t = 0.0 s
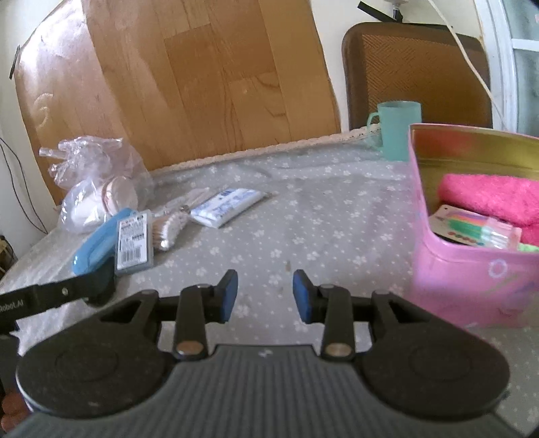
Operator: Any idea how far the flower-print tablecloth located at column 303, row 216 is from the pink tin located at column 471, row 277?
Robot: Roughly 201 millimetres.
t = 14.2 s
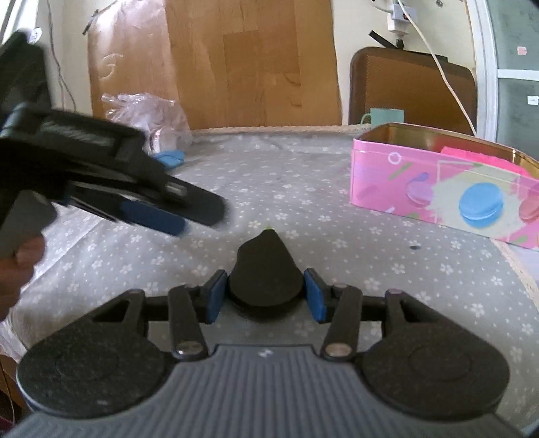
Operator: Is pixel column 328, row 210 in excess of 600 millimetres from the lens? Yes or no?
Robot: no
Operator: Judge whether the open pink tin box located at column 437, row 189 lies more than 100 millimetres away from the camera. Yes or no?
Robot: yes
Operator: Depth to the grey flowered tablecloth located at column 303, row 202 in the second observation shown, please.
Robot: The camera is 259 millimetres from the grey flowered tablecloth located at column 303, row 202 in the second observation shown.
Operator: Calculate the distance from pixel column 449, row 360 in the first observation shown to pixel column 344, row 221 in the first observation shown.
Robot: Best guess: 219 millimetres.
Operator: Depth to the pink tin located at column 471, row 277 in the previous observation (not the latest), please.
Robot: Maybe 98 millimetres.
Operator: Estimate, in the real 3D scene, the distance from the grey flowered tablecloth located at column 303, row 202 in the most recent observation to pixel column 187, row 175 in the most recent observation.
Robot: Around 214 millimetres.
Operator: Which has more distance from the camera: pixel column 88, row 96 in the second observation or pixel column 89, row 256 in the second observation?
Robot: Probably pixel column 88, row 96 in the second observation.
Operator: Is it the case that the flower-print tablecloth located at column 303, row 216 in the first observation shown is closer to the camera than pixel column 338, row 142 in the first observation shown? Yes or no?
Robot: yes
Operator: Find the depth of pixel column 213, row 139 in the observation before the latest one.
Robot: Around 432 millimetres.
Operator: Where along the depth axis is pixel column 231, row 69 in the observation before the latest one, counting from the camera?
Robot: Pixel column 231, row 69 in the observation before the latest one sits about 364 millimetres away.
